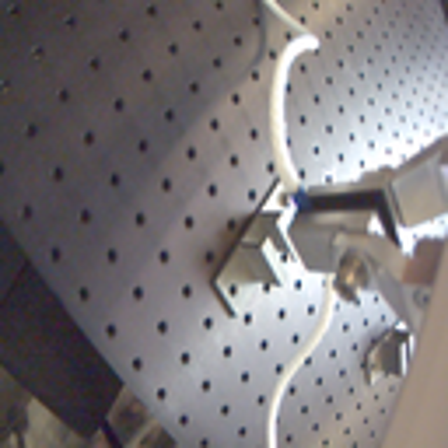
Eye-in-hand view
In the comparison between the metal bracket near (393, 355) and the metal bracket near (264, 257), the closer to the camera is the metal bracket near (264, 257).
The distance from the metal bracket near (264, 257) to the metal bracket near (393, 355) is 8.5 inches.
